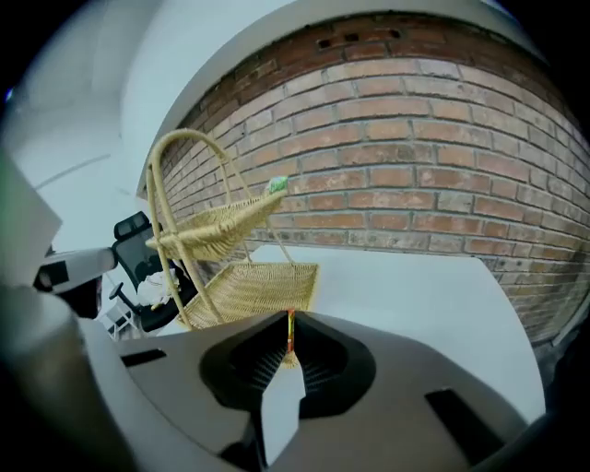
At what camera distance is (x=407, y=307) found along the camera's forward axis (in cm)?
21.3

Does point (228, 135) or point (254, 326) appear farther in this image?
point (228, 135)

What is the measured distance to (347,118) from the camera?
0.881ft

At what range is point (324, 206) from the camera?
41.1 centimetres

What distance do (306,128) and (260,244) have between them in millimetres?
477

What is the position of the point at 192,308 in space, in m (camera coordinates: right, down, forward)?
(-0.215, 0.138, 0.246)

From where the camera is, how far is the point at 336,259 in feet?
1.331

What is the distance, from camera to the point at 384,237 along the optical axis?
0.366m

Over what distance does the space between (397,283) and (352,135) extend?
378 millimetres

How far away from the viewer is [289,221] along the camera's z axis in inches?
19.42

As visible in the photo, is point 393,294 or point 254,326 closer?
point 254,326

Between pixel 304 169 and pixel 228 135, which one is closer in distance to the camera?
pixel 304 169

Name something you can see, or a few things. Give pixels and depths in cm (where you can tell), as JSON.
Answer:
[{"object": "white worktop", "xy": [406, 285], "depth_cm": 26.1}, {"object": "thin red-and-yellow packet", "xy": [289, 336]}]

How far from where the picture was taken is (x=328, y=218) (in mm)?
422

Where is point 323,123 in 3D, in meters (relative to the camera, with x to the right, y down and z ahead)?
(0.080, -0.320, 0.298)

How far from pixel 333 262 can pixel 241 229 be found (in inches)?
13.01

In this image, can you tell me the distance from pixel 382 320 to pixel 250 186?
0.562 meters

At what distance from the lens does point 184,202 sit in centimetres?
79.1
